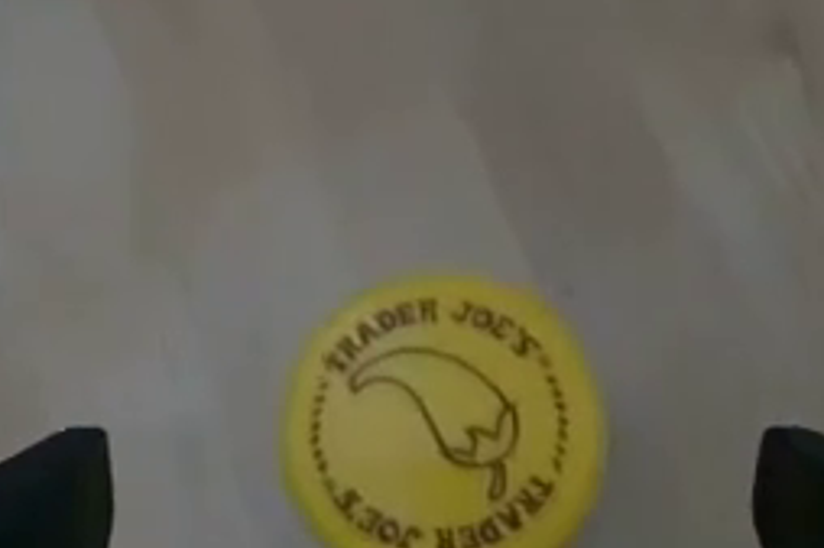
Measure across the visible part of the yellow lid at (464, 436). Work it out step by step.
True size ≈ 4.6 cm
Edge pixels: (283, 436), (605, 436)
Apparent size = 605 - 283 = 322 px
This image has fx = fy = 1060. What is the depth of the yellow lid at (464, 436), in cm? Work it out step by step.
Depth = focal length × true size / apparent size = 1060 × 4.6 / 322 = 15.1 cm
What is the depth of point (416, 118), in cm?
28.1
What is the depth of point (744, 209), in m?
0.26
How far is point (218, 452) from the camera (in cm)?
26.6
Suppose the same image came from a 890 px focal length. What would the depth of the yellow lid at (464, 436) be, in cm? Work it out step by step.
Depth = focal length × true size / apparent size = 890 × 4.6 / 322 = 12.7 cm
